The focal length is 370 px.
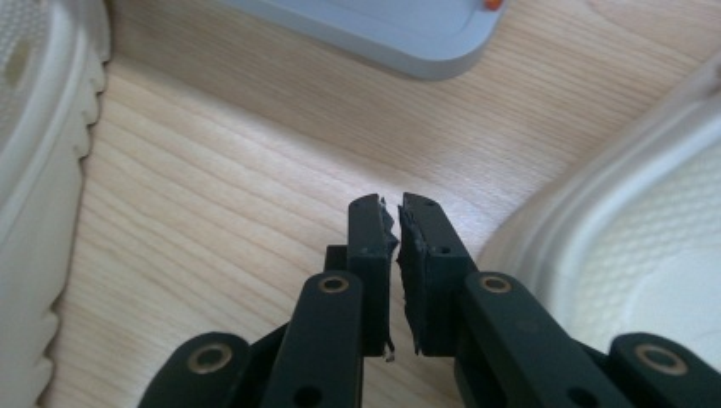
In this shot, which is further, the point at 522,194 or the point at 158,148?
the point at 158,148

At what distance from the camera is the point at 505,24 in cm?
15.0

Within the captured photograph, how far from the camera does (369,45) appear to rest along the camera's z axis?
14.4cm

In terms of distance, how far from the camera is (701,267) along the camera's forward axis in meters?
0.12

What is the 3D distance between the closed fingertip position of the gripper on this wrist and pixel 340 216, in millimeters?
29

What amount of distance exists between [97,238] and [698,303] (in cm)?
20.6

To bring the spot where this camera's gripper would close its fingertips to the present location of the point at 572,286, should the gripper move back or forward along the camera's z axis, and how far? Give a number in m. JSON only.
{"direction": "back", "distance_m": 0.018}

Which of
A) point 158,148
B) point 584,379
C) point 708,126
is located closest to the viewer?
point 584,379

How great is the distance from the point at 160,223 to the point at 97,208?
2.9cm

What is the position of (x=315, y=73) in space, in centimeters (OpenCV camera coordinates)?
(-1.8, -5.4, 15.4)

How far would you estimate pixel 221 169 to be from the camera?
147 mm

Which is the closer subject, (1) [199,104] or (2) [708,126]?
(2) [708,126]

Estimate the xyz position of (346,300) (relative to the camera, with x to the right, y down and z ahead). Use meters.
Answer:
(-0.003, 0.018, 0.067)

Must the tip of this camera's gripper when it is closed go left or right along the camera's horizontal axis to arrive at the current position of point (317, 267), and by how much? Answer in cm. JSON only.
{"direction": "left", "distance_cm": 2.4}

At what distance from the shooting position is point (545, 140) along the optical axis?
13.6 centimetres

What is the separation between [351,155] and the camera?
0.14 m

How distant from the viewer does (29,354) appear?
0.405 feet

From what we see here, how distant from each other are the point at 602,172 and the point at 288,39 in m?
0.13

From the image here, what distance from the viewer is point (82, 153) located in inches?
5.96

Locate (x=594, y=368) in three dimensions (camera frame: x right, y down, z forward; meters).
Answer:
(0.033, 0.023, 0.051)

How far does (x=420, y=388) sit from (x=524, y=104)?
10.9 centimetres

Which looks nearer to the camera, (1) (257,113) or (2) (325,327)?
(2) (325,327)

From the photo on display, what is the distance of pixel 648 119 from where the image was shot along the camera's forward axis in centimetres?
13.3

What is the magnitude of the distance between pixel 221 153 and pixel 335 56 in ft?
0.20

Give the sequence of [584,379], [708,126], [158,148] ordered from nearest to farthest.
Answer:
[584,379], [708,126], [158,148]

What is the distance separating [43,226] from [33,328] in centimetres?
3.5

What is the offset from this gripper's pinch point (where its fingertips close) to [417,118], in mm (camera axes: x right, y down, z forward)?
(14, -40, 31)
